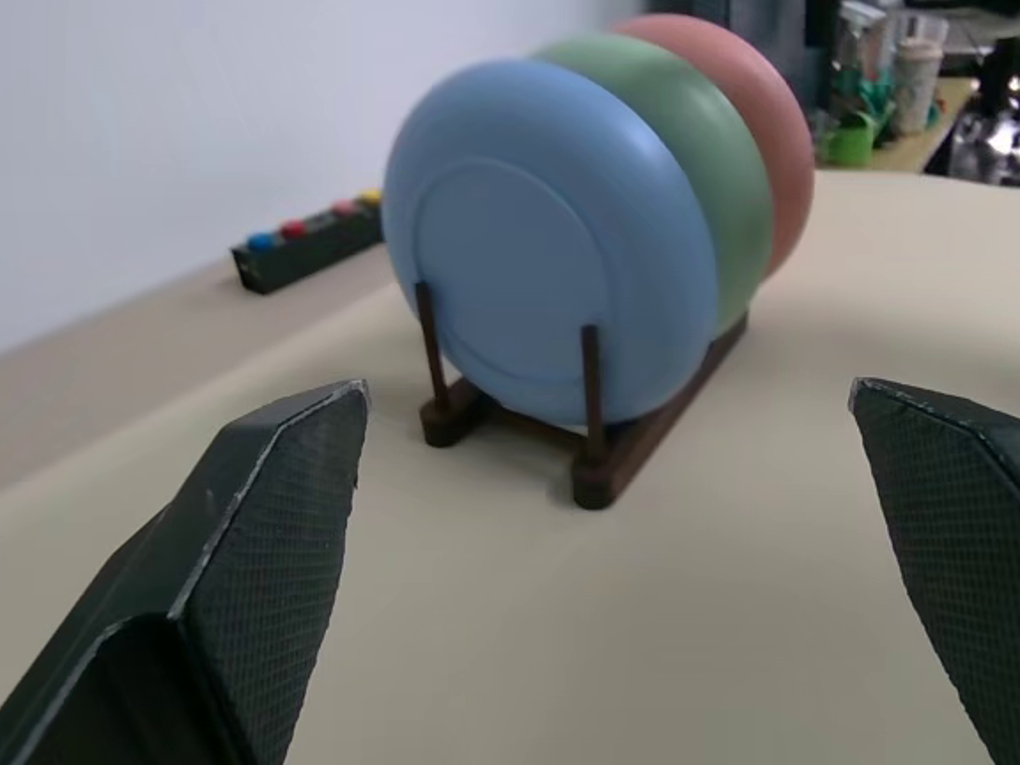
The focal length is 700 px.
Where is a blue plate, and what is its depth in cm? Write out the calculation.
Location: (548, 216)
Edge pixels: (441, 85), (661, 403)
Size in the image = √((661 − 441)² + (403 − 85)²) = 387 px
Real size ≈ 17.6 cm
Depth = focal length × real size ÷ size in the image = 700 × 17.6 ÷ 387 = 31.8 cm
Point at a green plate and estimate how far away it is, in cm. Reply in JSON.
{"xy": [680, 105], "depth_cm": 32.7}
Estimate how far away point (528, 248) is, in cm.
31.3
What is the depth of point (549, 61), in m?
0.349
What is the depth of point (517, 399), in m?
0.369
